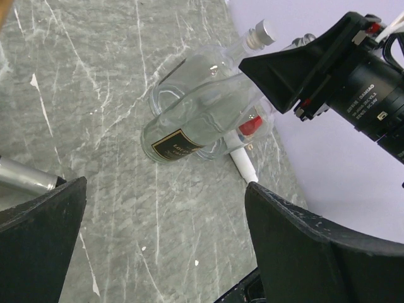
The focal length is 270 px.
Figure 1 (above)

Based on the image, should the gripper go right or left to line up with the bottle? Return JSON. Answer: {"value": "right"}
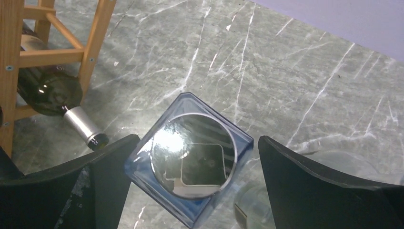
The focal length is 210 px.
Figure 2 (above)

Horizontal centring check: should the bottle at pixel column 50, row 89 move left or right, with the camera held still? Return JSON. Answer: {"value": "right"}
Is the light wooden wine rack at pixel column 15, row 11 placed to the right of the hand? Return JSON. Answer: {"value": false}
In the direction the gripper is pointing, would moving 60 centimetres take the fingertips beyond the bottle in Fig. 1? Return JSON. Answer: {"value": true}
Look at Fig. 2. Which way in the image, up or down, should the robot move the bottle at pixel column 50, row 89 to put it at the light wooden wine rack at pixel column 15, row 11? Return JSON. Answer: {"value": "up"}
